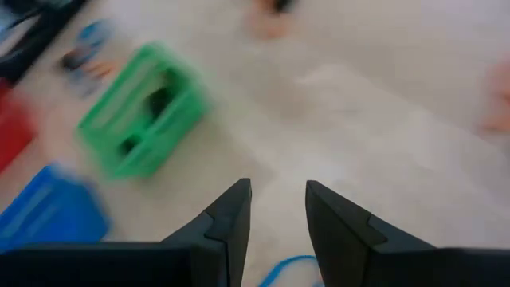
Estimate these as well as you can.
Estimate the green basket at pixel column 133, row 127's real width, not how big it looks in the image. Use mm. Number only. 154
I'd like the distance from the camera to the red basket at pixel column 17, row 128. Use mm. Number only. 422
Please report the distance between the lens and the green basket at pixel column 133, row 127. Use mm. Number only. 369
